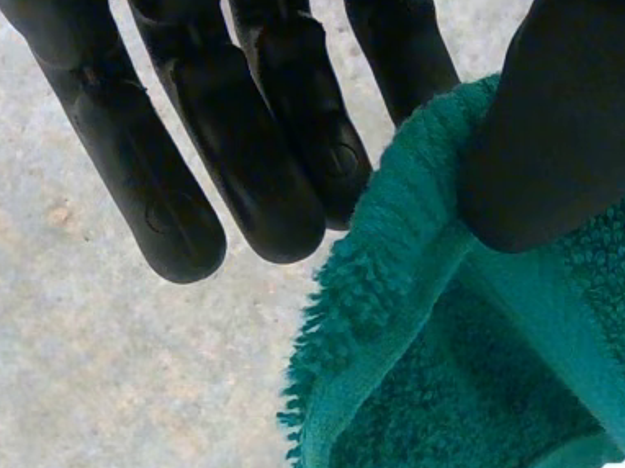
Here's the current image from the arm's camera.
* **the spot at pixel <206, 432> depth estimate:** 68.5 cm.
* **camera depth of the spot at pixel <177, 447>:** 67.9 cm.
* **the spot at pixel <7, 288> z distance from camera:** 65.4 cm.
